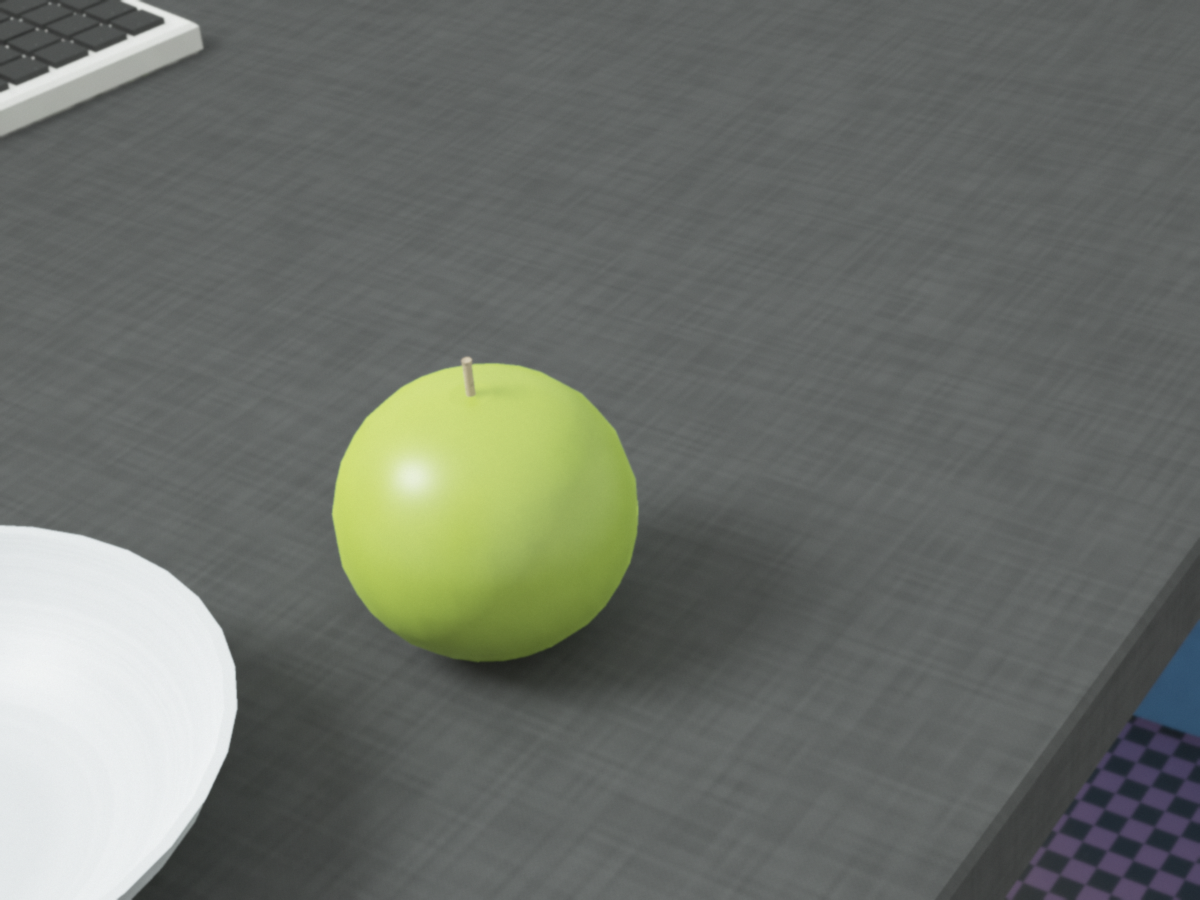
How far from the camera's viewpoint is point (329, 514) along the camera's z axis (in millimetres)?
660

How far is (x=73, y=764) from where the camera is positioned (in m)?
0.571

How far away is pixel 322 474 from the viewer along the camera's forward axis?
677 millimetres

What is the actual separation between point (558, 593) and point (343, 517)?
0.059 meters

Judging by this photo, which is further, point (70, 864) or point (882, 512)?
point (882, 512)

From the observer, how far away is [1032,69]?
0.869 m

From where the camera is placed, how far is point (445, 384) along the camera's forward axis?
1.895 feet

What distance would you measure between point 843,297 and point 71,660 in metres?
0.283

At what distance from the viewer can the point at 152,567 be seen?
0.581 meters

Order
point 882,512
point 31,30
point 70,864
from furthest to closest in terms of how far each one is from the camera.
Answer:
point 31,30
point 882,512
point 70,864

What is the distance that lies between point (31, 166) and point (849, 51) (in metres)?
0.321

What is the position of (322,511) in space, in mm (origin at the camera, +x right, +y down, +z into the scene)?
(-81, 18, 661)

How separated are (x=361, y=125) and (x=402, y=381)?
0.624 ft

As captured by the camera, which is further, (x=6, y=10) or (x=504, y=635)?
(x=6, y=10)

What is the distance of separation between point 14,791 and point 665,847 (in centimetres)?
16.4

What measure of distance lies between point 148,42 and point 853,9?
288mm

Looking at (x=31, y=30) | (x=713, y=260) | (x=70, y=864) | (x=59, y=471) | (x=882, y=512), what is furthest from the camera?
(x=31, y=30)

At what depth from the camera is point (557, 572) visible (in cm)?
56.0

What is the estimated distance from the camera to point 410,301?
75.9 cm

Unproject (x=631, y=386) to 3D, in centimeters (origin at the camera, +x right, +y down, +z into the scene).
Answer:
(1.0, -2.0, 70.4)

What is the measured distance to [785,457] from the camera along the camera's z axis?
666mm

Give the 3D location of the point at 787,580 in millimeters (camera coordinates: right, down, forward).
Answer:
(51, 36, 617)
